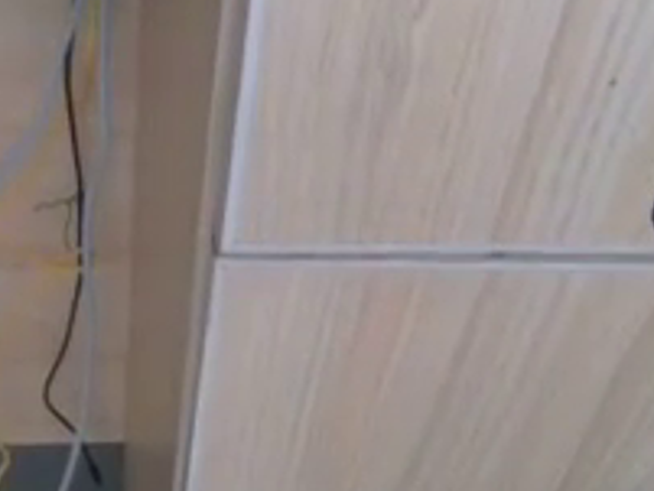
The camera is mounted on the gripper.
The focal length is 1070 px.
Given the spot at (424, 346) and the spot at (209, 95), return the one farther from the camera.
Answer:
The spot at (424, 346).
Say whether the spot at (11, 378) sits closer to the lens than the spot at (587, 118) does.
Answer:
No.
Is the spot at (92, 170) at a shallower depth than the spot at (531, 199)?
Answer:
No.
How far does the spot at (424, 346) sit from the spot at (11, 378) in centimetres? A rough figure will do.
Answer:
About 78 centimeters.
Quick one: depth of the spot at (463, 229) in centimetres? A rough figure will do.
Answer:
About 37 centimeters.
